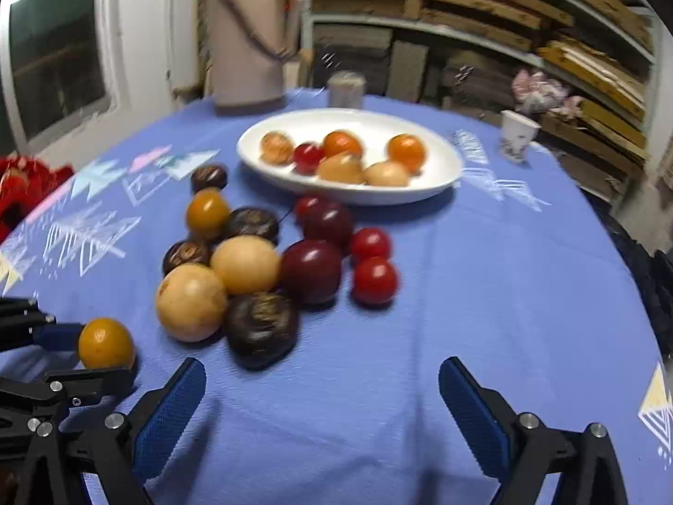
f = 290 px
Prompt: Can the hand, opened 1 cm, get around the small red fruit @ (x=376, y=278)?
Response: No.

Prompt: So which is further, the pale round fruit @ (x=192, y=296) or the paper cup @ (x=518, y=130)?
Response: The paper cup.

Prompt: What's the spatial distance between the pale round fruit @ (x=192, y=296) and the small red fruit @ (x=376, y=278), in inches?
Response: Approximately 4.2 in.

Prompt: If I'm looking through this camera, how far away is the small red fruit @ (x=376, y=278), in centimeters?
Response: Approximately 17.0 cm.

